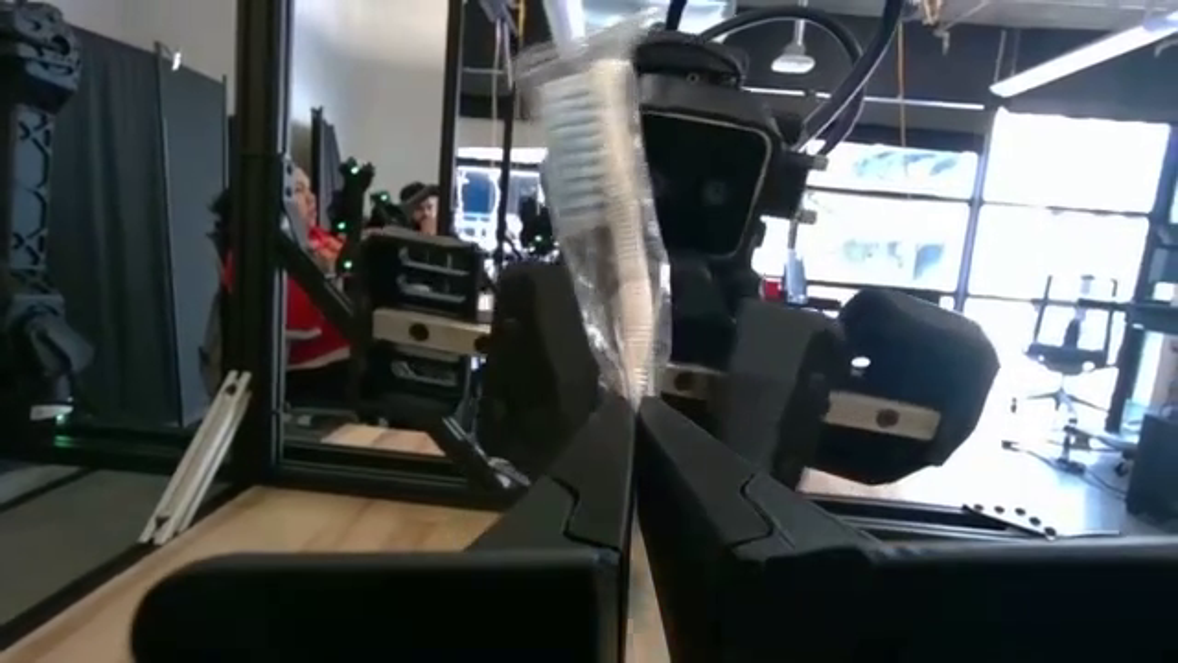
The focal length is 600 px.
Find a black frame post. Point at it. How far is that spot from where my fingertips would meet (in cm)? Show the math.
Where the fingertips would meet: at (643, 427), depth ~ 10.9 cm
Black frame post: at (251, 256), depth ~ 51.4 cm
Ahead = object depth - fingertip depth = 51.4 - 10.9 = 40.5 cm
Right of the fingertips ~ -30.1 cm
Down from the fingertips ~ -7.8 cm
Total distance = sqrt(ahead**2 + right**2 + down**2) = sqrt(40.5**2 + (-30.1)**2 + (-7.8)**2) = 51.1 cm
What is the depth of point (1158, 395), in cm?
306.7
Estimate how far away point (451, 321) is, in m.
0.183
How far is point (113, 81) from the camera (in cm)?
239.8
